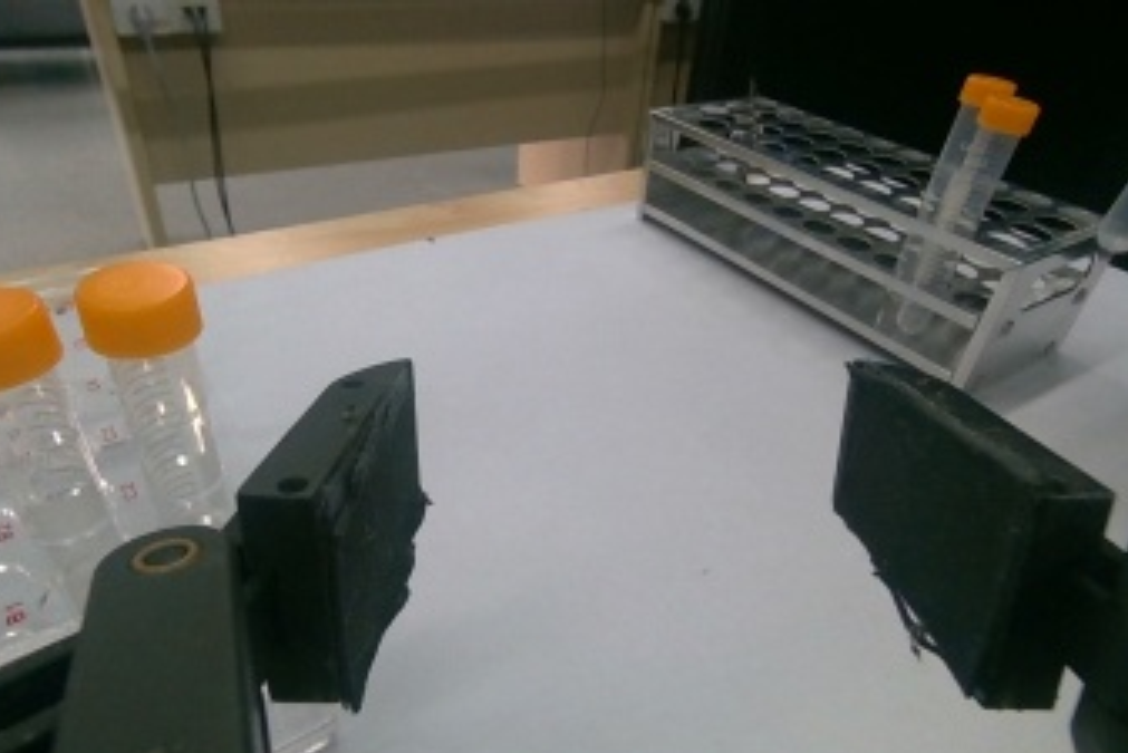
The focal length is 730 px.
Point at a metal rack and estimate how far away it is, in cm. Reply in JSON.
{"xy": [788, 192], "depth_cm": 42.6}
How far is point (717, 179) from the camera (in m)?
0.446
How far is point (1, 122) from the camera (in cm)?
263.8
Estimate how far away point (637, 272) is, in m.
0.435
